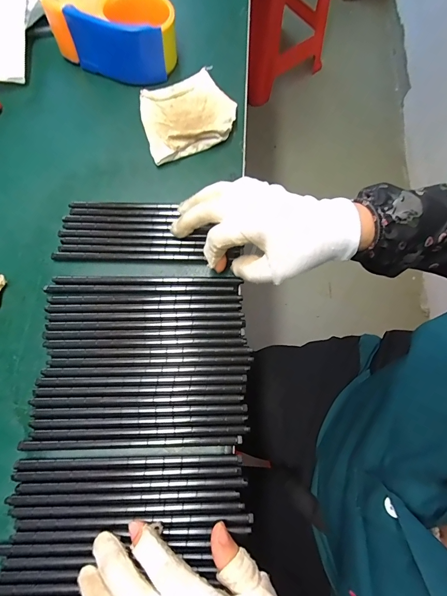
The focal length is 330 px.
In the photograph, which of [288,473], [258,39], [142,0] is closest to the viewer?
[142,0]

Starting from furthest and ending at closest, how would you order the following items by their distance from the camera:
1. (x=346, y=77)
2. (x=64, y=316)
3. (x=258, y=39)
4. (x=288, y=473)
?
(x=346, y=77)
(x=258, y=39)
(x=288, y=473)
(x=64, y=316)

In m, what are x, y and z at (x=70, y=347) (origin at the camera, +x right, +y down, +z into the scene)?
(-0.132, 0.043, 0.283)

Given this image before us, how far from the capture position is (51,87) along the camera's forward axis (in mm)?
387

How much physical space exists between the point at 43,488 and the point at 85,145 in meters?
0.333

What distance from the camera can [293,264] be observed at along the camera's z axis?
0.259 metres

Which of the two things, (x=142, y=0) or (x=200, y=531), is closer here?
(x=200, y=531)

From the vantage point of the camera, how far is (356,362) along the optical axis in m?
0.430

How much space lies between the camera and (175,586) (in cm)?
20.8

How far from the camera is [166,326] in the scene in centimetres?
28.7

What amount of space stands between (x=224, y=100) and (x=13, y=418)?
1.218 feet

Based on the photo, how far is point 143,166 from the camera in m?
0.345

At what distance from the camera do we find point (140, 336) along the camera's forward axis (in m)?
0.285

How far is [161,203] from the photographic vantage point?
32.8cm

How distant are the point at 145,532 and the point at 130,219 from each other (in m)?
0.259

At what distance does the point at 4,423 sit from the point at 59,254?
15.2cm

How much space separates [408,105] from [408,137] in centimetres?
11.7

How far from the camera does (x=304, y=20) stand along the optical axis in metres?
1.446

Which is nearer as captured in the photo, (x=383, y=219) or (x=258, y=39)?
(x=383, y=219)

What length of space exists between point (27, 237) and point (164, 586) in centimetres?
30.5

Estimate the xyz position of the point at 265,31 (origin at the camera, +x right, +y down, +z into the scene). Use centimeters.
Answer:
(15.5, -98.0, 120.0)

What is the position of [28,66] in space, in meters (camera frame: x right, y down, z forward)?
(-0.227, -0.268, 0.378)

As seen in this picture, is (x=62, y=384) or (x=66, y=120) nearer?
(x=62, y=384)
